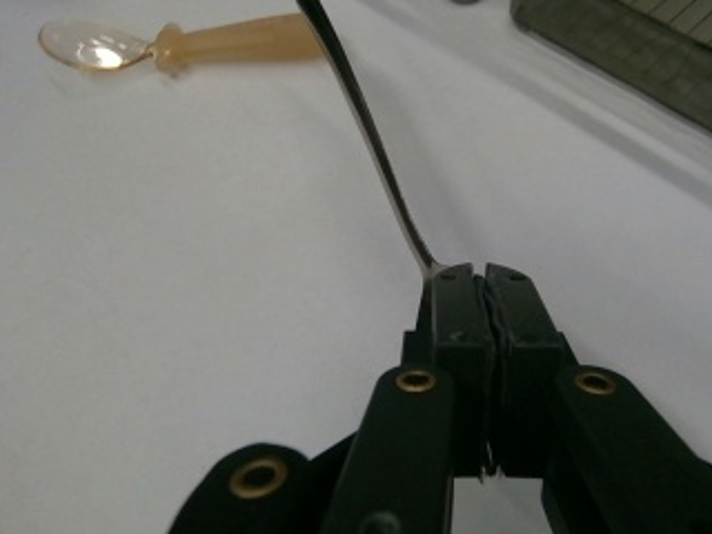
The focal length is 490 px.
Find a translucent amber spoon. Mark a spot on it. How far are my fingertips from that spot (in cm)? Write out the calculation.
Where the fingertips would meet: at (467, 295), depth: about 11.2 cm
Translucent amber spoon: at (87, 45), depth: about 23.6 cm
Ahead = object depth - fingertip depth = 23.6 - 11.2 = 12.4 cm
Right of the fingertips: about -17.7 cm
Down from the fingertips: about -11.6 cm
Straight-line distance = sqrt(ahead^2 + right^2 + down^2) = sqrt(12.4^2 + (-17.7)^2 + (-11.6)^2) = 24.5 cm
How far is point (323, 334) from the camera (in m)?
0.16
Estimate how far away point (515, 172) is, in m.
0.19
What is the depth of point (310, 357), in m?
0.16
